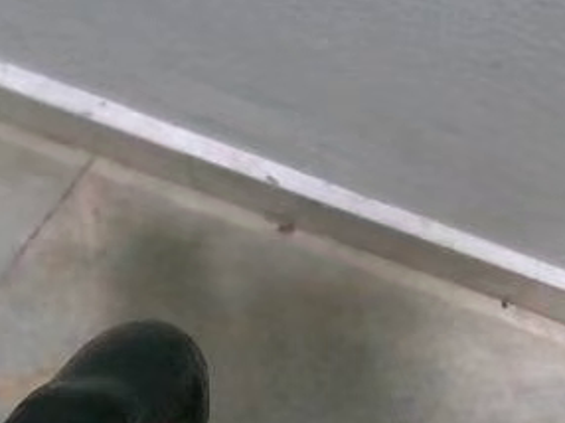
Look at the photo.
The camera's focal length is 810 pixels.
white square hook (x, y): Not in this picture.
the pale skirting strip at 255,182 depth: 26 inches.
